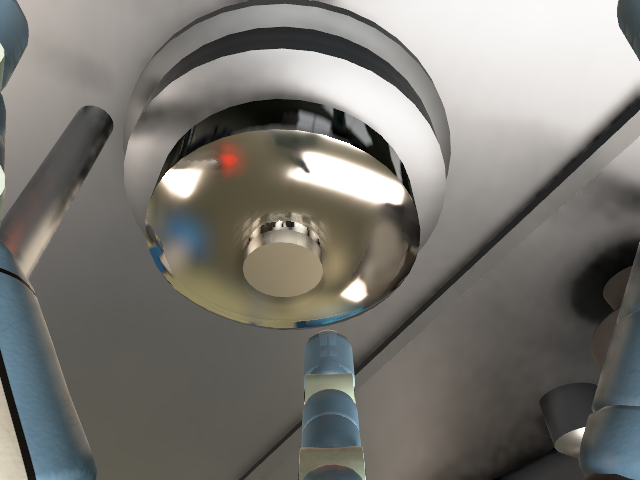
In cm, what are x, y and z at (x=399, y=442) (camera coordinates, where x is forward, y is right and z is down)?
(64.8, 10.4, 26.4)

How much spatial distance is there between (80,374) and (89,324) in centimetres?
9.4

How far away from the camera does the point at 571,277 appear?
0.433m

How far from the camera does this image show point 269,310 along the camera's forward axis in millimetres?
314

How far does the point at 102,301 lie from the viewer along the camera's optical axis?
17.64 inches

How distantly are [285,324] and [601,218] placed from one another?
0.259 meters

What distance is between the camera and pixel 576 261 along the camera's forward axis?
0.420 meters

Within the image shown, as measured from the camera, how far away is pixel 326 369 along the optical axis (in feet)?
0.560

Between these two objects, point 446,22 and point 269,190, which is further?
point 446,22

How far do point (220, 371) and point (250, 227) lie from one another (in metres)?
0.309

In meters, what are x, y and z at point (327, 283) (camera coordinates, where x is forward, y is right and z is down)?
(0.296, 0.004, 0.026)

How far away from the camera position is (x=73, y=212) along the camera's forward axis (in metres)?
0.377

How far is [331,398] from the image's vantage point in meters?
0.157

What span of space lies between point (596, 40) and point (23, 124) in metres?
0.360

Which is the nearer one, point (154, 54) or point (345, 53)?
point (345, 53)

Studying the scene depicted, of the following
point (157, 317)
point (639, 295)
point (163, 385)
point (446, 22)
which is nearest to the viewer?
point (639, 295)

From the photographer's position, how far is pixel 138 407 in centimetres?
57.8

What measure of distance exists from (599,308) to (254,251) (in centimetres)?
36.1

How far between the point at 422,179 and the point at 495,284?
18.5 centimetres

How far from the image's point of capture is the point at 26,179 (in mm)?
356

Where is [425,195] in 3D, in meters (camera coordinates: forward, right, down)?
(0.307, 0.065, -0.027)

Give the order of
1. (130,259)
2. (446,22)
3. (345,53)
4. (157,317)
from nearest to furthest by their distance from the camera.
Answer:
(345,53) < (446,22) < (130,259) < (157,317)

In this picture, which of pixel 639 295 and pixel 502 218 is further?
pixel 502 218
